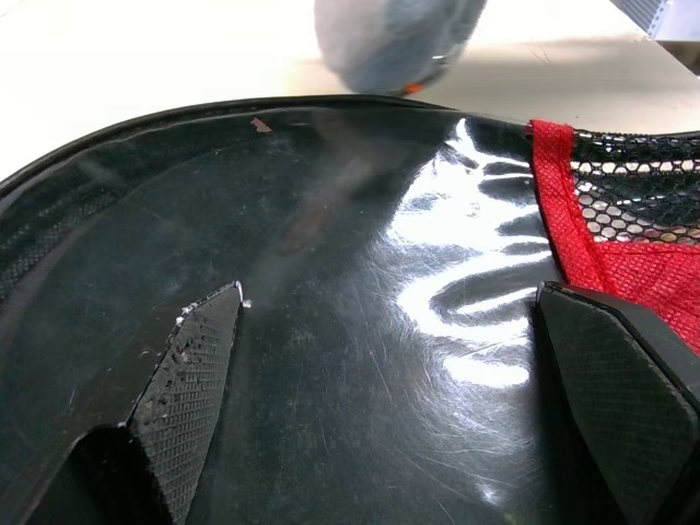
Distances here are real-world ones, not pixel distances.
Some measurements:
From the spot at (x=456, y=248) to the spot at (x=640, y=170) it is 2.5 inches.
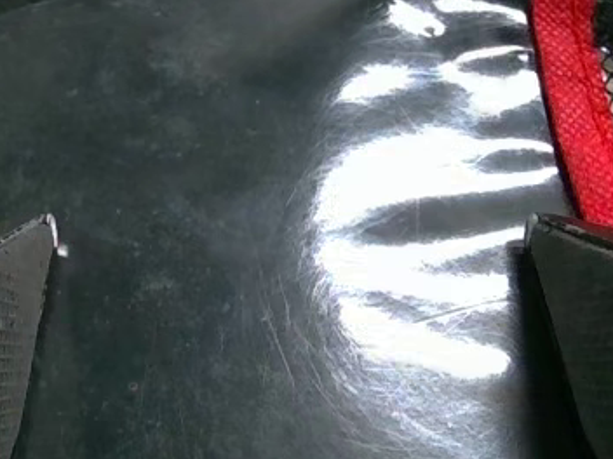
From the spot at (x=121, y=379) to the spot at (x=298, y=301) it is 1.1 inches.
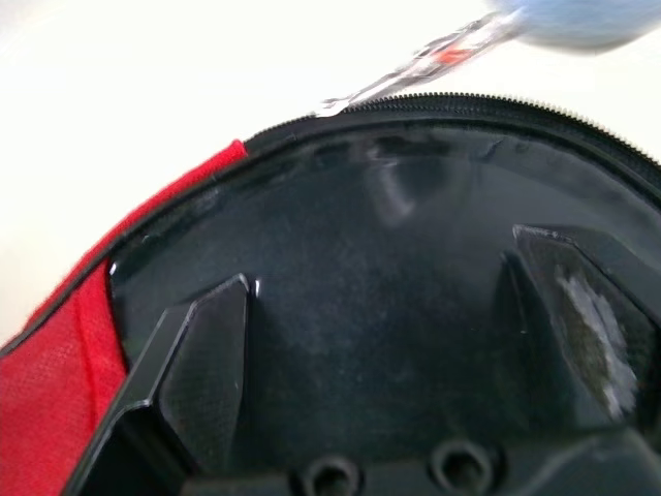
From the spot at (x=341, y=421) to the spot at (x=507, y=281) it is 2.0 inches.
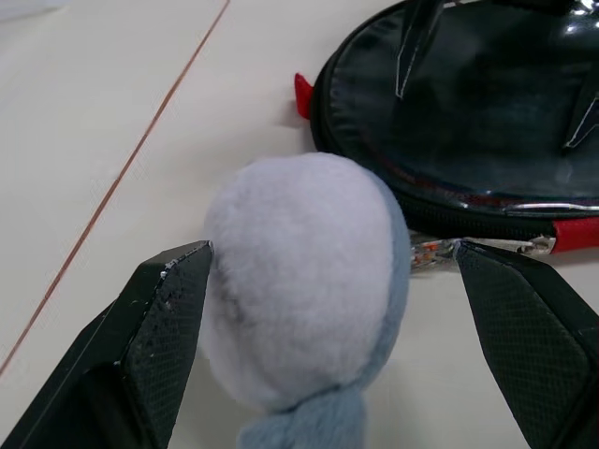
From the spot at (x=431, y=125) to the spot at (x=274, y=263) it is 4.7 inches.
